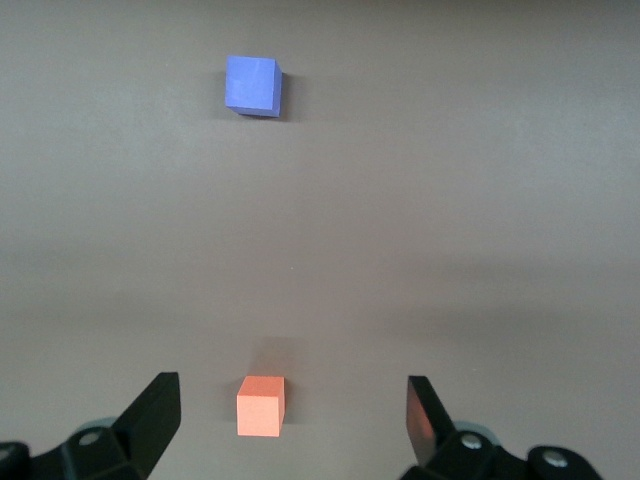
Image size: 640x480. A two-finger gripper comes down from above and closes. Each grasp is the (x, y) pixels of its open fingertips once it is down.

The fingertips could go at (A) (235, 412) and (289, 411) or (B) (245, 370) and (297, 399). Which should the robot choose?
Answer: A

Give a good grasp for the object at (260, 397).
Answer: [[235, 398], [289, 409]]

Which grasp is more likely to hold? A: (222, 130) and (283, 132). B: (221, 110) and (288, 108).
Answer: B

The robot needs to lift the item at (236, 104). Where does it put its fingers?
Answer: [[224, 86], [286, 91]]

